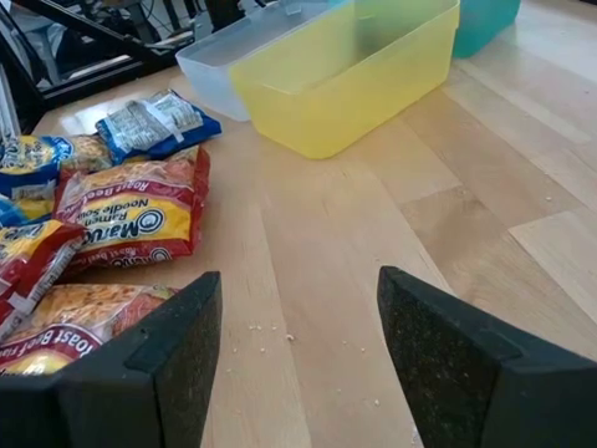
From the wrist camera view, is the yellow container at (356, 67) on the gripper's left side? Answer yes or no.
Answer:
no
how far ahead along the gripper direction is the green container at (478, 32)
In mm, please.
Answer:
349 mm
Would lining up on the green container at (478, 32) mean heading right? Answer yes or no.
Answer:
yes
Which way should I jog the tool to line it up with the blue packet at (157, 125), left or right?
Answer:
left
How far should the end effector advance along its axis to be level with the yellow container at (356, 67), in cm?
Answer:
23.4 cm
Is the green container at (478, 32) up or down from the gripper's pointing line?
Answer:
up
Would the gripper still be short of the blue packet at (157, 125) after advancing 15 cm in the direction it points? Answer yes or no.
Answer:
yes
